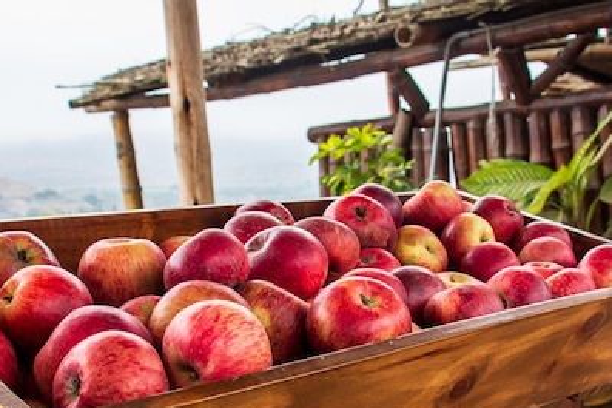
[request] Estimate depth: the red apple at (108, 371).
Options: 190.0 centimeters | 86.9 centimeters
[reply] 86.9 centimeters
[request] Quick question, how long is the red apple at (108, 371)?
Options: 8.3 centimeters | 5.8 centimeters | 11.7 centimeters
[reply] 8.3 centimeters
